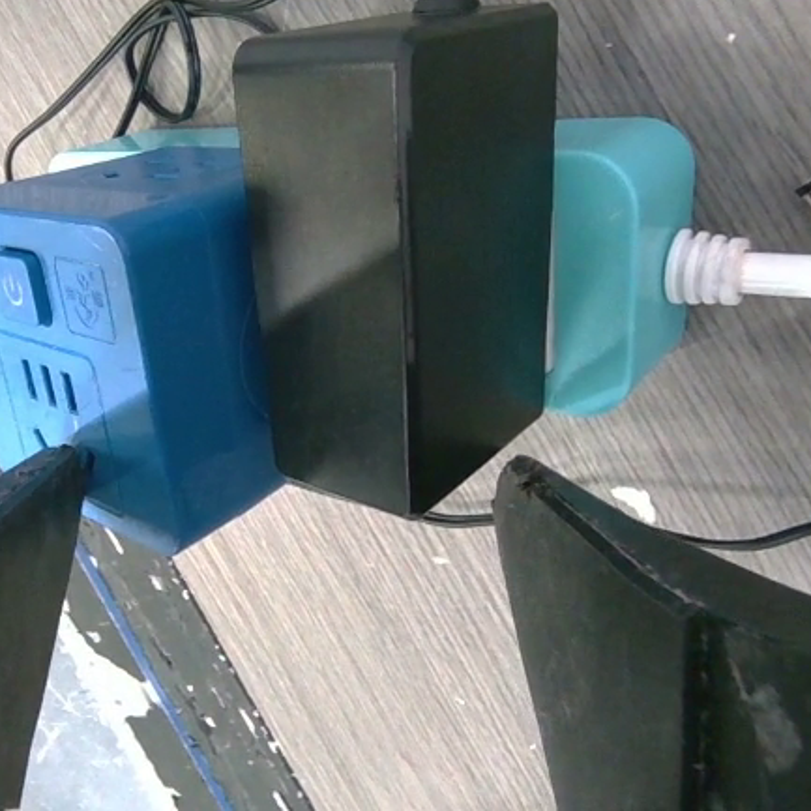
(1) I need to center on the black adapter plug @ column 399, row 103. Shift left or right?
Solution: right
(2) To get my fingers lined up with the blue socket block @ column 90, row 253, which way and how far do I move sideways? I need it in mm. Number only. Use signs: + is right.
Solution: -28
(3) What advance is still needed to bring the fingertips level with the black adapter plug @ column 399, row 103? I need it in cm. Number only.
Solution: 0.6
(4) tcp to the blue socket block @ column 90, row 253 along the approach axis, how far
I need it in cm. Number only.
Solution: 0.7
